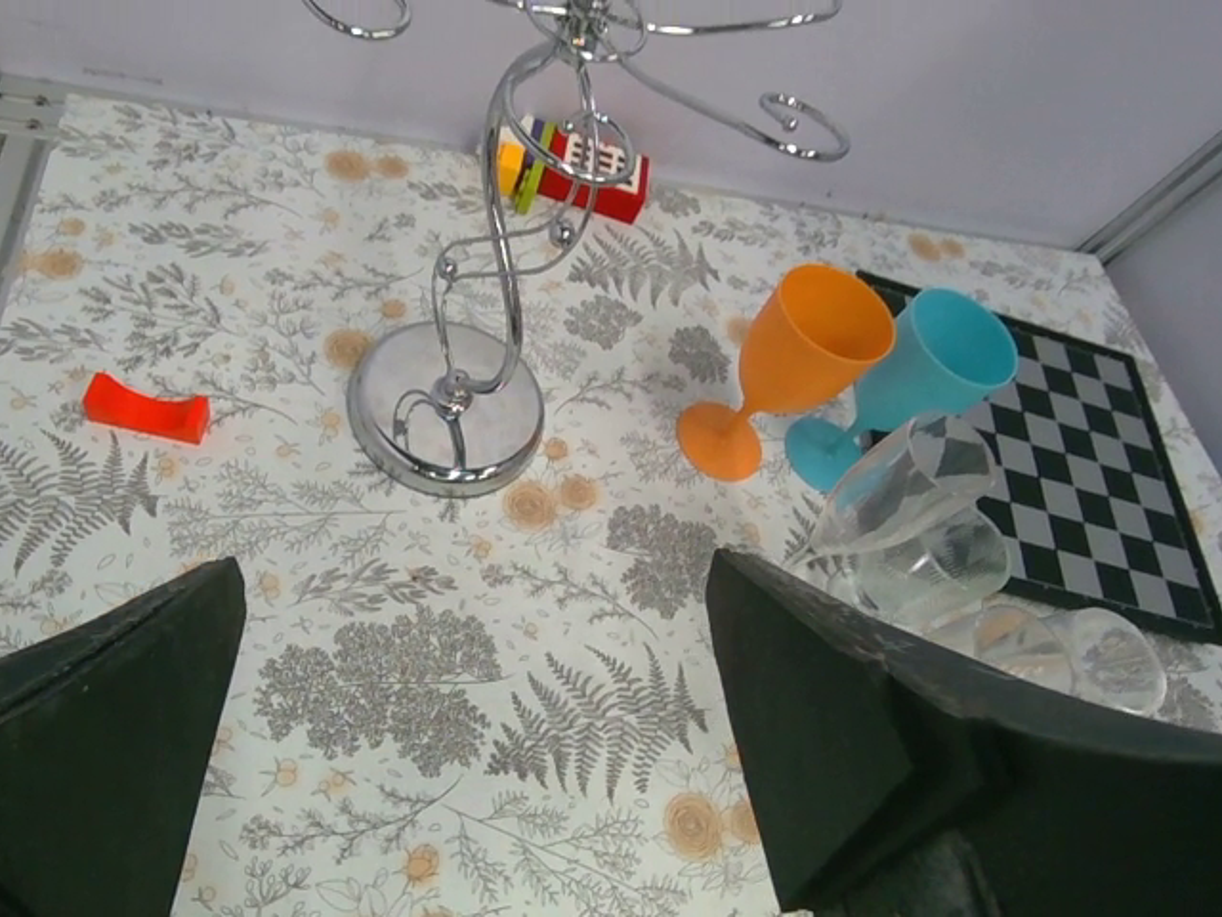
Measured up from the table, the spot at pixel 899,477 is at 6.8 inches.
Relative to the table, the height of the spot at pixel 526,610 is 0.0 inches.
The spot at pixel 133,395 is 0.7 inches above the table.
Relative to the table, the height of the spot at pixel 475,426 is 0.8 inches.
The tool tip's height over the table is 14.9 inches.
